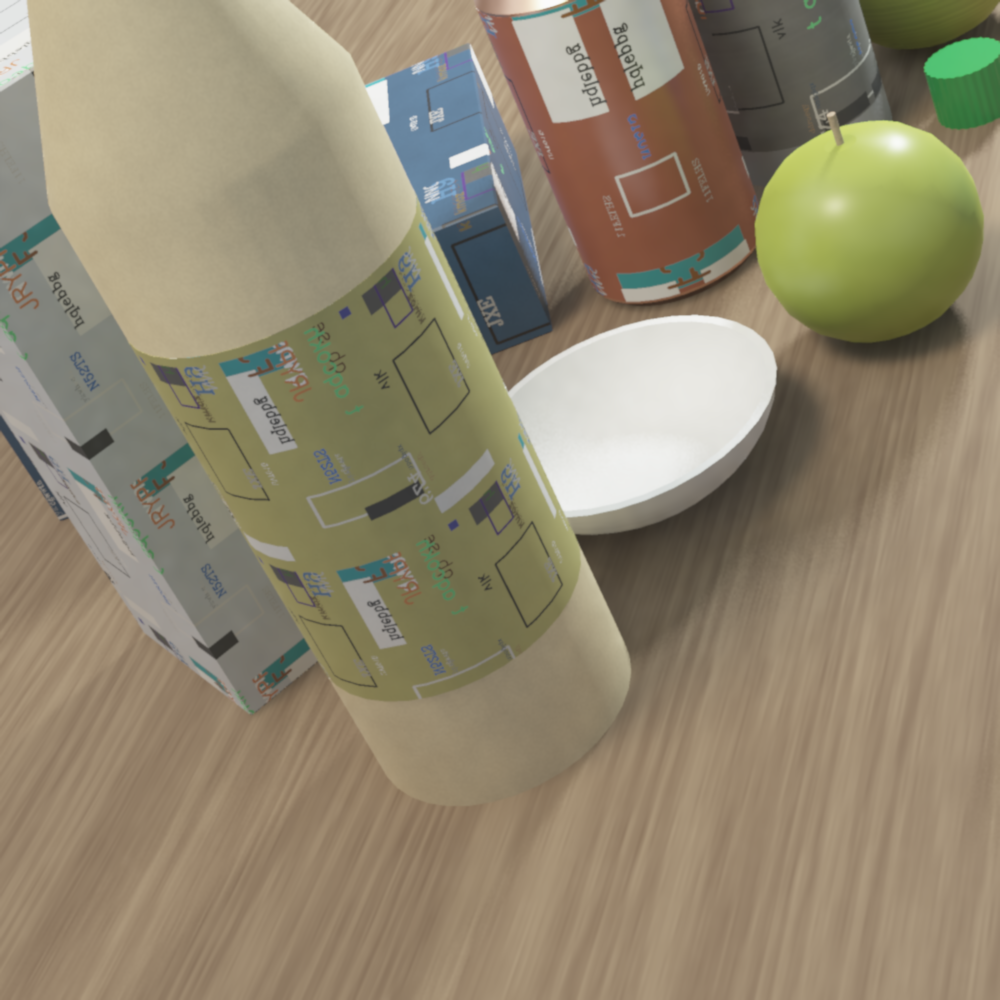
the bowl at (647,417)-pixel (97,188) closer to camera ... pixel (97,188)
the cap at (965,83) distance to camera (inches) ... 26
sensor-to-pixel (461,760) distance (inches) ... 19
